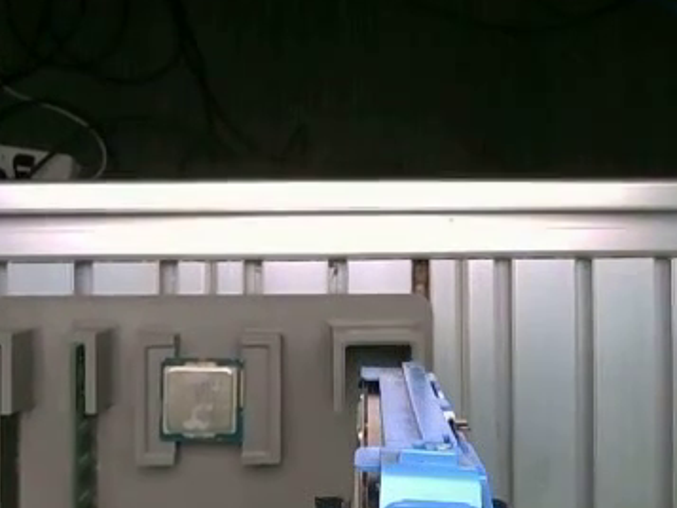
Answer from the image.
**Question:** How far is the processor chip @ 200,389 from me, looking through this camera, in inches?
**Answer:** approximately 13.2 in

**Question:** For a two-finger grasp, how wide is the processor chip @ 200,389, in inches?
**Answer:** approximately 1.4 in

